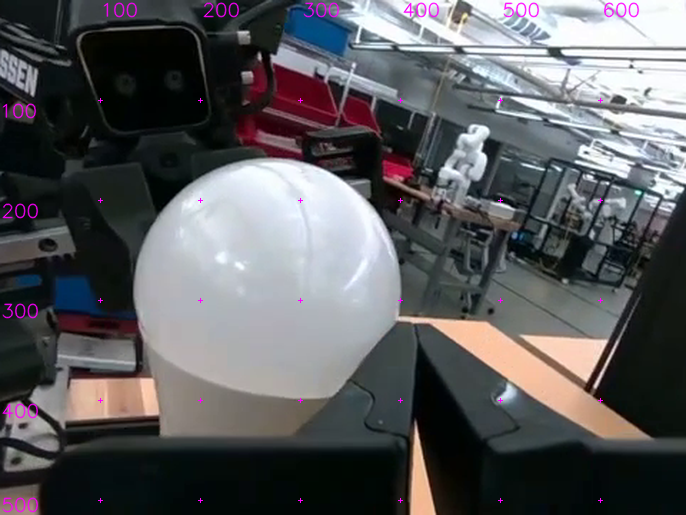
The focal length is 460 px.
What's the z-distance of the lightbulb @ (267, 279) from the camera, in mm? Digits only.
94

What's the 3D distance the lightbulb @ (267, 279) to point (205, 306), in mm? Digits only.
13

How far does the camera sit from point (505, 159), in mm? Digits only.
5621

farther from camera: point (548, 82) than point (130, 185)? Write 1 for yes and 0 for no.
1

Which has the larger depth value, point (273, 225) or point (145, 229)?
point (145, 229)

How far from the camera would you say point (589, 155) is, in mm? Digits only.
5561

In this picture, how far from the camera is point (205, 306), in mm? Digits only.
93

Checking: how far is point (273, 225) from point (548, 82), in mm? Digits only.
6107

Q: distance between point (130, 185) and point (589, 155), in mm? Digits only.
6362

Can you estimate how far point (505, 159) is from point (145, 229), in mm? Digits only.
5959

